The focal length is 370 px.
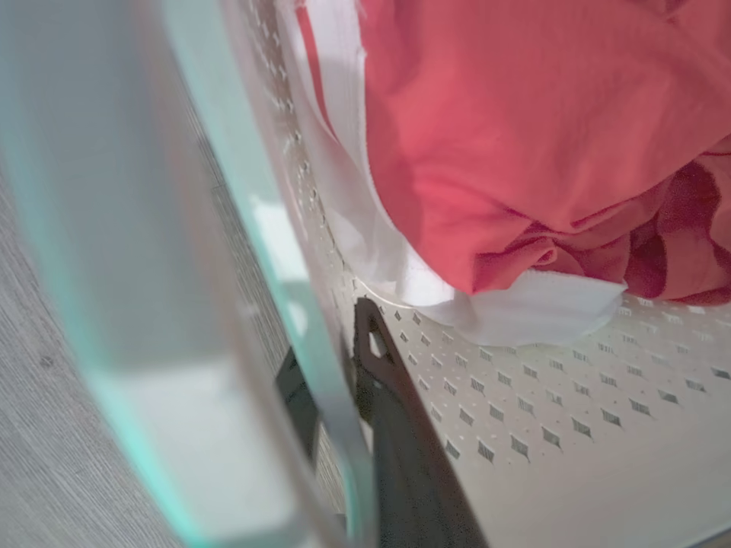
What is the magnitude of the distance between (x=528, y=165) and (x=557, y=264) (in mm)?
47

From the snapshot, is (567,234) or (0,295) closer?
(567,234)

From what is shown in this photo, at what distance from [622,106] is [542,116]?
25 mm

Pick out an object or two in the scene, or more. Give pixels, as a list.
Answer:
- pale handle (173, 304)

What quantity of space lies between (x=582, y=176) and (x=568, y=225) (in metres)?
0.017

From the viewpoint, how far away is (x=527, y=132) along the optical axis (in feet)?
0.348

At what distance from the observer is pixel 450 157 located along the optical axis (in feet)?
0.347

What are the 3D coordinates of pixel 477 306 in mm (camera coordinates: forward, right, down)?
(145, 43, 12)

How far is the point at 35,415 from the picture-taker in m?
0.303

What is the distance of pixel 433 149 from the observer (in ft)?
0.339

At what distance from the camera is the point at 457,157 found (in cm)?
10.6

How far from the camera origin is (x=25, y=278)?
267mm

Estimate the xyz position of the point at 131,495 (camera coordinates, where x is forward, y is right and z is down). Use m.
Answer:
(0.344, -0.221, 0.210)

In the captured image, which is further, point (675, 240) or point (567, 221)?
point (675, 240)

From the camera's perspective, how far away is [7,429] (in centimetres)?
30.2

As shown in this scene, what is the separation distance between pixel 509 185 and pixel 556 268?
0.046 metres

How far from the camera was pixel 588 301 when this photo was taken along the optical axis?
0.143 meters

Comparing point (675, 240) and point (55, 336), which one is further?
point (55, 336)
